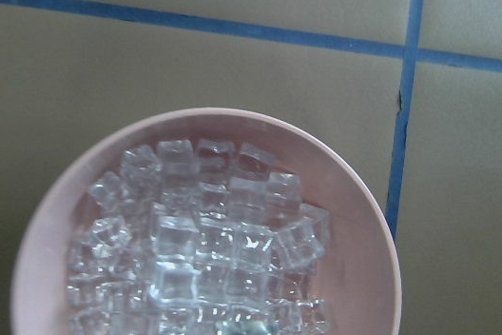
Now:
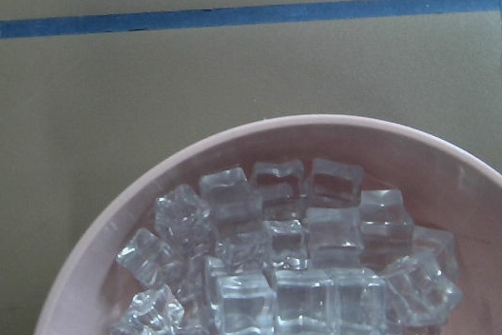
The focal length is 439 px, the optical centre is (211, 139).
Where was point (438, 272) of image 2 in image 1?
[312, 235]
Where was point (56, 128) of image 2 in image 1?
[49, 86]
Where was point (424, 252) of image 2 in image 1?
[305, 220]
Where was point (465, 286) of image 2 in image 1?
[331, 250]
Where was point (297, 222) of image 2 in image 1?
[223, 186]
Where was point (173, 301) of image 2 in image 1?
[124, 228]
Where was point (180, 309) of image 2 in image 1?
[128, 235]
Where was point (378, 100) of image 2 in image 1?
[302, 109]
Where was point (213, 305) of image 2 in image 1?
[152, 237]
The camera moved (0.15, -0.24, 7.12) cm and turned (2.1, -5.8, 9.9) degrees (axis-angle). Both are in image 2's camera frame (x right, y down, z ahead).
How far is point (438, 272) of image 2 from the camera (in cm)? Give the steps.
In image 1: (312, 235)
Lens distortion: small
With the camera's turn undone = (312, 235) rotated by (-2.1, 5.8, -9.9) degrees = (378, 232)
Disparity in x = 378 - 438 = -60 px
Pixels from centre = 378 - 211 = 167 px
Depth = (focal length * move right - pixels from centre * move ahead) / disparity = (439 * 0.15 - 167 * 7.12) / (-60) = (65.85 - 1189.04) / (-60) = -1123.19 / (-60) = 18.7 cm
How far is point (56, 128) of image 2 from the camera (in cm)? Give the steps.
In image 1: (49, 86)
Lens distortion: small
With the camera's turn undone = (49, 86) rotated by (-2.1, 5.8, -9.9) degrees = (93, 127)
Disparity in x = 93 - 56 = 37 px
Pixels from centre = 93 - 211 = -118 px
Depth = (focal length * move right - pixels from centre * move ahead) / disparity = (439 * 0.15 - (-118) * 7.12) / 37 = (65.85 - (-840.16)) / 37 = 906.01 / 37 = 24.5 cm
